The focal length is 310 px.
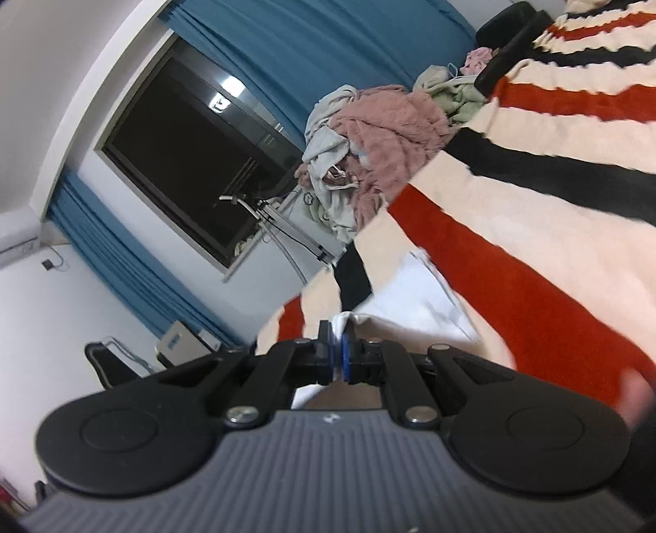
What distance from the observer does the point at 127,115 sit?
1.711 meters

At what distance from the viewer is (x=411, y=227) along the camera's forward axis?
0.615 m

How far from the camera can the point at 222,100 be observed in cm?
177.8

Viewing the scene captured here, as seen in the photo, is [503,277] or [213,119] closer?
[503,277]

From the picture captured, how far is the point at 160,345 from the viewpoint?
127.6 centimetres

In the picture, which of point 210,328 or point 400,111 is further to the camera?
point 210,328

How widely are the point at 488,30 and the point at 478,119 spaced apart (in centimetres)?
130.5

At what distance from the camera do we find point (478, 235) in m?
0.427

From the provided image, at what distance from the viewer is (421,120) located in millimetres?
1177

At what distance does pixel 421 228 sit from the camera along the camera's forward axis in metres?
0.573

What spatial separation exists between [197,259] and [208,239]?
16.3 centimetres

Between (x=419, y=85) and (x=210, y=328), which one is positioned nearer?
(x=419, y=85)

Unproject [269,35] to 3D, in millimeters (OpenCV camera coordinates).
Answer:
(-387, -1342, 1481)

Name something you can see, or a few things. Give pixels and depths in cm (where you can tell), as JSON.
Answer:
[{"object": "dark window", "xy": [197, 164]}, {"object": "metal stand", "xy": [283, 229], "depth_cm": 160.2}]

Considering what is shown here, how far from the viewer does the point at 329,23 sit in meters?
1.491

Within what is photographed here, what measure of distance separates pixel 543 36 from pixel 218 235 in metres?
2.131

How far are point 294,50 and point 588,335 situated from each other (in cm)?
193.2

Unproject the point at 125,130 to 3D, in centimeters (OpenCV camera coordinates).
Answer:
(-155.4, -93.7, 174.9)
